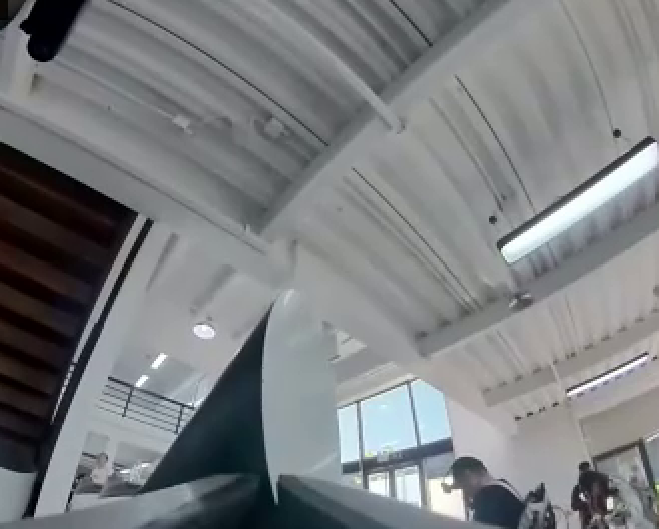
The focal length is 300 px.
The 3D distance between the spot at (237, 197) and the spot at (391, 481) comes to 23.2 feet.
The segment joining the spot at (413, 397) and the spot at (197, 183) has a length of 23.1 feet.
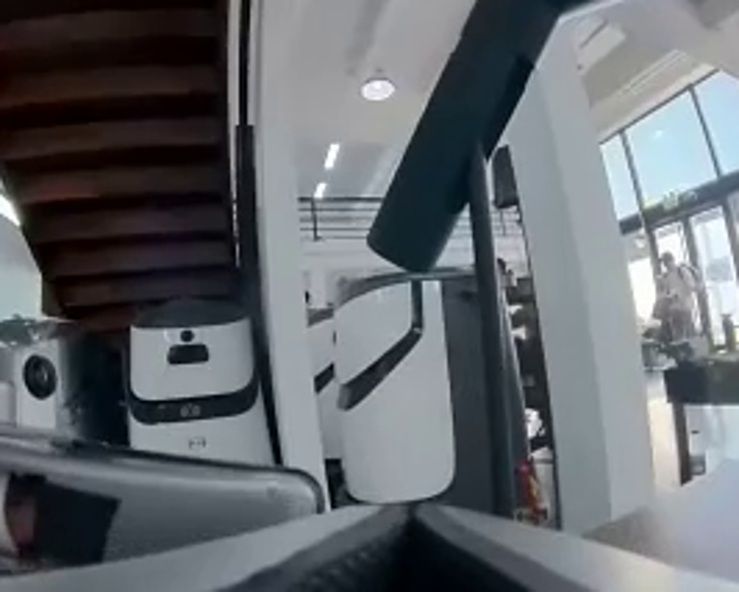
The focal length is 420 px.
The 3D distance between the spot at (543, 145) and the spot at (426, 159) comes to 4.0 feet.
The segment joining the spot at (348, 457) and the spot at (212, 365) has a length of 2.3 feet.
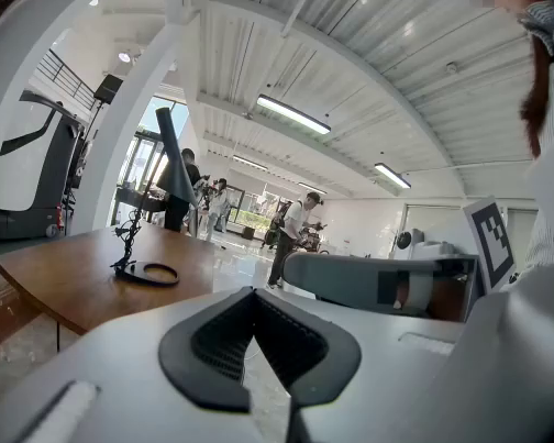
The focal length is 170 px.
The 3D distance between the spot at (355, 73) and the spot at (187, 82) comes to 7.7 feet.
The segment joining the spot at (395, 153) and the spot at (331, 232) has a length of 11.9 feet.
